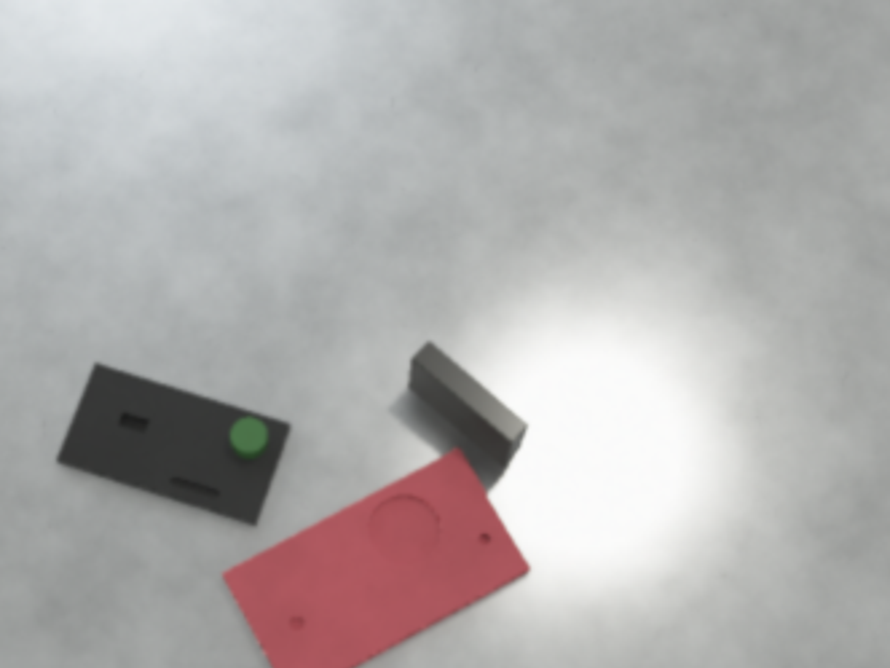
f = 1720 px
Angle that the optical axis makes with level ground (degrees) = 68
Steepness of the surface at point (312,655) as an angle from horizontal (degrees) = 0
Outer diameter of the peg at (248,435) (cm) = 2.2
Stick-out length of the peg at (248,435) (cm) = 1.2
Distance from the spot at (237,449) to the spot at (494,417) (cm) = 15.5
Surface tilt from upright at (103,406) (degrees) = 90
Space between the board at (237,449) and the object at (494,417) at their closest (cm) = 7.6
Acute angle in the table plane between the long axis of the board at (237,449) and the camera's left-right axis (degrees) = 17
